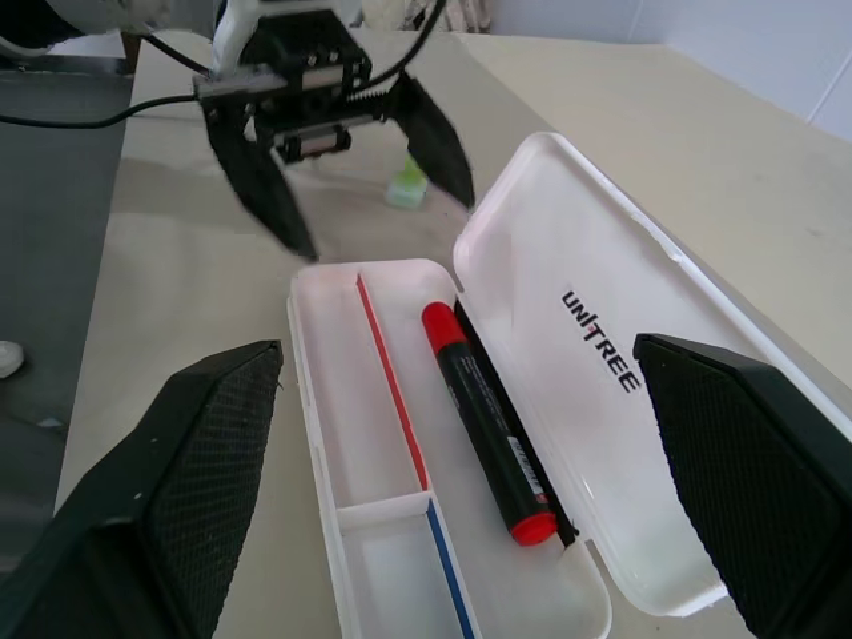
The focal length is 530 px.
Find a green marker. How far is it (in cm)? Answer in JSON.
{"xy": [406, 187], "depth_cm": 36.5}
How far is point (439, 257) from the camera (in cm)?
32.9
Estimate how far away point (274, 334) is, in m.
0.26
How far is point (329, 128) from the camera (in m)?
0.25
